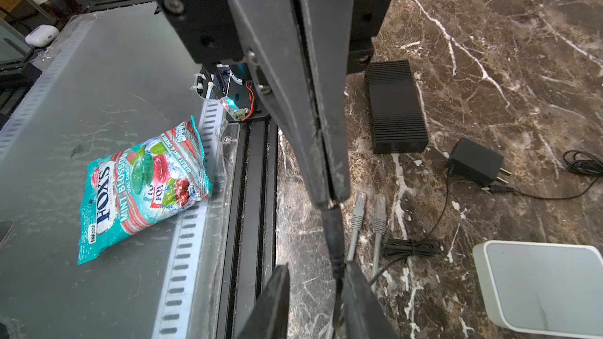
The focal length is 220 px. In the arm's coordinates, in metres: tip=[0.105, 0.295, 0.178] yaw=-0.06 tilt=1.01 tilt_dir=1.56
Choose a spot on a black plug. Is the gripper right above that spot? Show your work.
Black plug: at (331, 233)
Where the gripper would land: (328, 284)
Error right in the image: about 0.008 m
Error up in the image: about 0.013 m
Image right, in the arm's axes = (cos(yaw), sin(yaw)) = (cos(-0.06), sin(-0.06)) = (0.998, -0.060)
Image up, in the arm's axes = (-sin(yaw), cos(yaw)) = (0.060, 0.998)
Move = error right * image right + error up * image up = 0.008 * (0.998, -0.060) + 0.013 * (0.060, 0.998) = (0.009, 0.012) m
Goal = tip + move = (0.105, 0.295) + (0.009, 0.012) = (0.114, 0.307) m
Length of the move = sqrt(0.009^2 + 0.012^2) = 0.015 m
Lined up (within 0.02 m)? 0.015 < 0.02, so yes
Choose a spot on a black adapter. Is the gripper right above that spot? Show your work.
Black adapter: at (476, 164)
Where the gripper would land: (328, 284)
Error right in the image: about 0.178 m
Error up in the image: about 0.111 m
Image right, in the arm's axes = (cos(yaw), sin(yaw)) = (cos(-0.06), sin(-0.06)) = (0.998, -0.060)
Image up, in the arm's axes = (-sin(yaw), cos(yaw)) = (0.060, 0.998)
Move = error right * image right + error up * image up = 0.178 * (0.998, -0.060) + 0.111 * (0.060, 0.998) = (0.184, 0.100) m
Goal = tip + move = (0.105, 0.295) + (0.184, 0.100) = (0.289, 0.395) m
Length of the move = sqrt(0.184^2 + 0.100^2) = 0.209 m
Lined up (within 0.02 m)? 0.209 >= 0.02, so no
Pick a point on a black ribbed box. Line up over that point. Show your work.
Black ribbed box: at (394, 106)
Where the gripper would land: (328, 284)
Error right in the image: about 0.101 m
Error up in the image: about 0.199 m
Image right, in the arm's axes = (cos(yaw), sin(yaw)) = (cos(-0.06), sin(-0.06)) = (0.998, -0.060)
Image up, in the arm's axes = (-sin(yaw), cos(yaw)) = (0.060, 0.998)
Move = error right * image right + error up * image up = 0.101 * (0.998, -0.060) + 0.199 * (0.060, 0.998) = (0.113, 0.193) m
Goal = tip + move = (0.105, 0.295) + (0.113, 0.193) = (0.218, 0.488) m
Length of the move = sqrt(0.113^2 + 0.193^2) = 0.224 m
Lined up before the move (within 0.02 m)? 0.224 >= 0.02, so no
